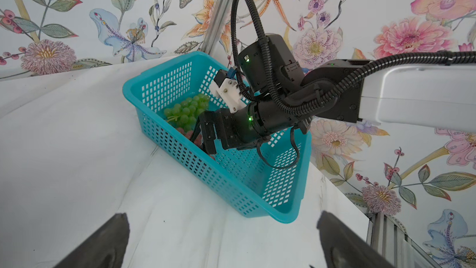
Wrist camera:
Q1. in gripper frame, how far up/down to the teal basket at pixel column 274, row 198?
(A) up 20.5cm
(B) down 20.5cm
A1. B

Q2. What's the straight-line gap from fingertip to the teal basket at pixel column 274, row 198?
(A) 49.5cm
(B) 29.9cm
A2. B

